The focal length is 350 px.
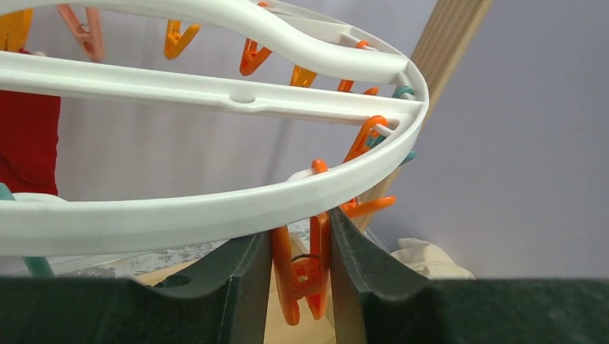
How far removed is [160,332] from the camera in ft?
0.129

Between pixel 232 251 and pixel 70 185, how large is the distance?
497 millimetres

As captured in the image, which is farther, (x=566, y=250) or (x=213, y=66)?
(x=566, y=250)

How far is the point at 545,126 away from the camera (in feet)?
1.874

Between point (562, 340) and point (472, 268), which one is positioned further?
point (472, 268)

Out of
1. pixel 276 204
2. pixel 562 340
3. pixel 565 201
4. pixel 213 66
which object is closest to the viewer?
pixel 562 340

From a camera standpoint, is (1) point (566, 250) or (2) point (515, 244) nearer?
(1) point (566, 250)

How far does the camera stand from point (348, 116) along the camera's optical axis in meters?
0.156

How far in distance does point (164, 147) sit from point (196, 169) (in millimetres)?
77

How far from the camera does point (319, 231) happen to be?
12.4 centimetres

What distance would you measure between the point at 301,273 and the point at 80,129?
17.06 inches

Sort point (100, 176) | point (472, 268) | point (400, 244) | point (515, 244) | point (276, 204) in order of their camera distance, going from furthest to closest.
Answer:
point (400, 244) > point (472, 268) > point (515, 244) > point (100, 176) > point (276, 204)

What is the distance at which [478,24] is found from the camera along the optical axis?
33.1 centimetres

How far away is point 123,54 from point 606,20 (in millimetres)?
653

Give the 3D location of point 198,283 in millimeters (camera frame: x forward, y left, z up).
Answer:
(71, 21, -22)

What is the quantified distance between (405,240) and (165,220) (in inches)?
28.88

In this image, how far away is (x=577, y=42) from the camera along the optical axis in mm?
523

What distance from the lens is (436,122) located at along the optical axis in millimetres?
726

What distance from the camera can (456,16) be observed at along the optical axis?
33.7 centimetres

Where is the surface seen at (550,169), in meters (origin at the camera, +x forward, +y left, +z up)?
(0.574, -0.406, 0.004)

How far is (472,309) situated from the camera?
0.032 metres

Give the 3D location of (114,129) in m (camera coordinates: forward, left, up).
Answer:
(0.471, 0.254, 0.057)

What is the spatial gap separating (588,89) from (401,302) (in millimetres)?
648
